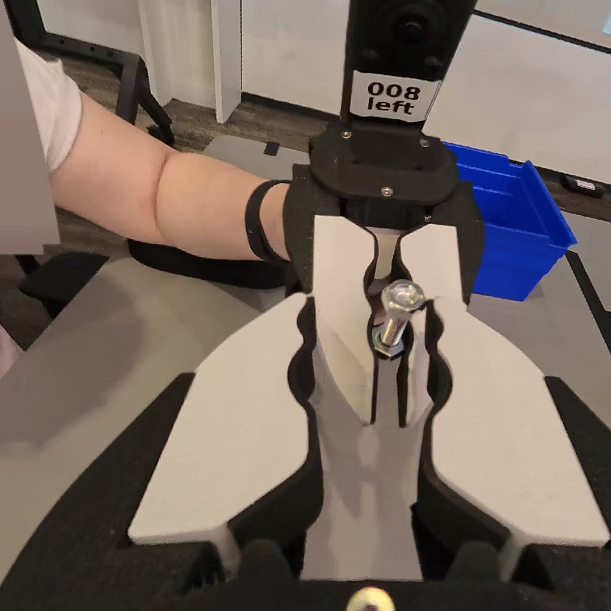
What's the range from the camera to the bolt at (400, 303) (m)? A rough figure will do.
Around 0.14 m.
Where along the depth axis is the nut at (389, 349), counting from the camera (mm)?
I'd estimate 153 mm.
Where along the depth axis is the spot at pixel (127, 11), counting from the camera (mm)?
Its depth is about 2588 mm.
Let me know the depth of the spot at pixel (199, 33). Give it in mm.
The spot at pixel (199, 33) sits about 2450 mm away.
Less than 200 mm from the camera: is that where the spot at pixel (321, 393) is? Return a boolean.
false
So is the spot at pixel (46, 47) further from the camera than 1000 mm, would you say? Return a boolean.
true
